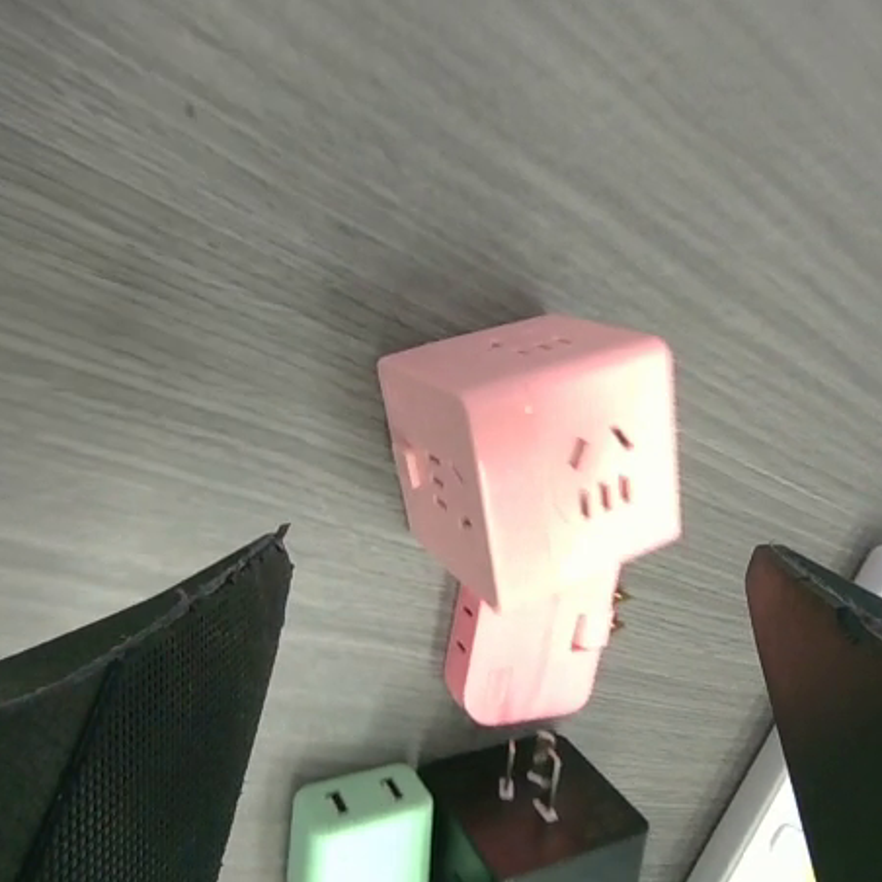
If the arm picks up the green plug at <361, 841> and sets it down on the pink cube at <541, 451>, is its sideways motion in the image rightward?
Yes

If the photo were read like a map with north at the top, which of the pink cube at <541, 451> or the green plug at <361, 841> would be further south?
The green plug

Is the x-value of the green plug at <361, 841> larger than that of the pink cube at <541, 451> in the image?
No

